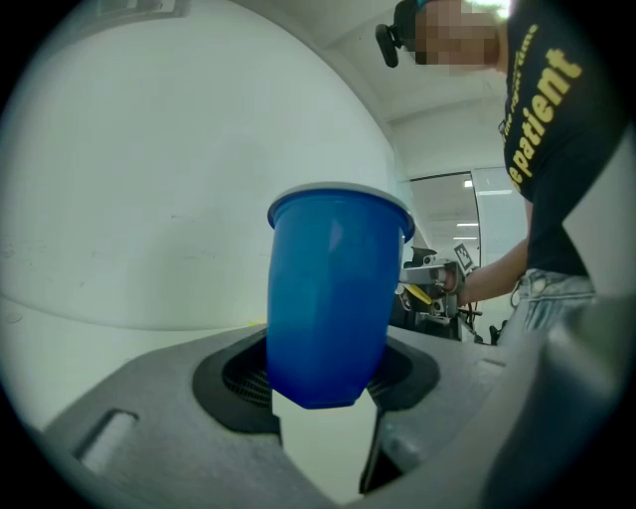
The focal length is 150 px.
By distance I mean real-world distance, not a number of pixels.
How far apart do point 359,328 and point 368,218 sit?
0.175 feet

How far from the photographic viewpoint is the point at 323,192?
6.7 centimetres

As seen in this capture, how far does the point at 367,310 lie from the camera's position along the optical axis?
0.224ft

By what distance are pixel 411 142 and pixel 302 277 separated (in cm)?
281.1

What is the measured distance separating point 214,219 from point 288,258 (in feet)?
1.453

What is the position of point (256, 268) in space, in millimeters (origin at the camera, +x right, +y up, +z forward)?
(-209, -59, 493)

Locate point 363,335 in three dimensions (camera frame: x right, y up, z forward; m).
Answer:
(0.023, -0.042, 0.068)

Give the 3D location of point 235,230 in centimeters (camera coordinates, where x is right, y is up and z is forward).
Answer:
(-26.0, 6.9, 43.6)

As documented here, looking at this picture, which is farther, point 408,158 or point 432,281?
point 408,158

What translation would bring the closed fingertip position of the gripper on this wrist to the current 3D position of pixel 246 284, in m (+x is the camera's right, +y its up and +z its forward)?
(-0.244, -0.057, 0.358)

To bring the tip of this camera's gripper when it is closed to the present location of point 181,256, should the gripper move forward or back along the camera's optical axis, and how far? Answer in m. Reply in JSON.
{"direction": "forward", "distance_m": 0.217}

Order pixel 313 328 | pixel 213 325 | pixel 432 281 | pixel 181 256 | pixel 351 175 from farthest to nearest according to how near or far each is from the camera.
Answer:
pixel 351 175 → pixel 213 325 → pixel 181 256 → pixel 432 281 → pixel 313 328

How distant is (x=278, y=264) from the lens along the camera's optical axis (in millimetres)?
75

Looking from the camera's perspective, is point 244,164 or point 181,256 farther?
point 244,164

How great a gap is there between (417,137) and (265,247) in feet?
8.821

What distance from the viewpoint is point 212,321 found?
15.02 inches

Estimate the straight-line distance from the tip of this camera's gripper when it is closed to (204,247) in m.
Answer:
0.429

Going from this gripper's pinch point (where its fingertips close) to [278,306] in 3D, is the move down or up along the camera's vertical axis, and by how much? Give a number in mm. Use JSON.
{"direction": "up", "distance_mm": 25}

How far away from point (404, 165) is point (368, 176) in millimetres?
1543

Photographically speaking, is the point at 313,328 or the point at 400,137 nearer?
the point at 313,328

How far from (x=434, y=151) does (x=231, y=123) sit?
256.4cm

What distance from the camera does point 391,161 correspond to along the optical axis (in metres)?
1.551

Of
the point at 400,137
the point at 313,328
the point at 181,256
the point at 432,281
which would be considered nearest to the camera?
the point at 313,328

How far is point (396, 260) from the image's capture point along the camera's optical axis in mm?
74

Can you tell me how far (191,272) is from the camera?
0.346 m

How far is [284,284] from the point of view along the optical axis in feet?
0.233

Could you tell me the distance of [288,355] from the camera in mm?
70
